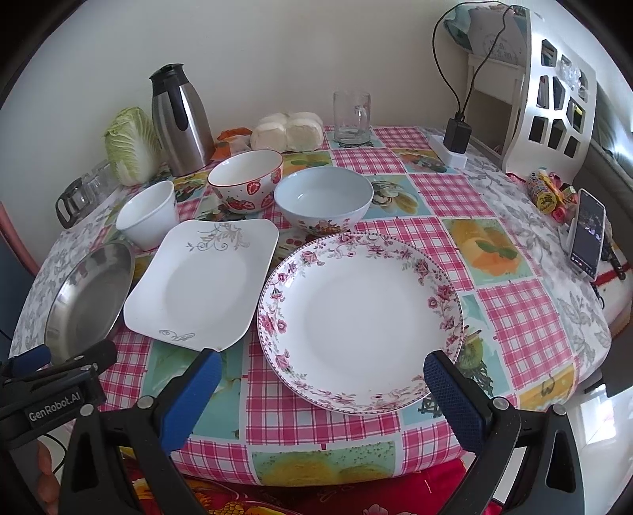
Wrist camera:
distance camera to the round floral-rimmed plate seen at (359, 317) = 22.0 centimeters
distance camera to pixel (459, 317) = 18.3 centimeters
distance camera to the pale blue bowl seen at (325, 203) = 29.2 centimeters
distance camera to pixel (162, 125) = 36.2 centimeters
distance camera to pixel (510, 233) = 28.4 centimeters
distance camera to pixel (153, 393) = 17.8 centimeters
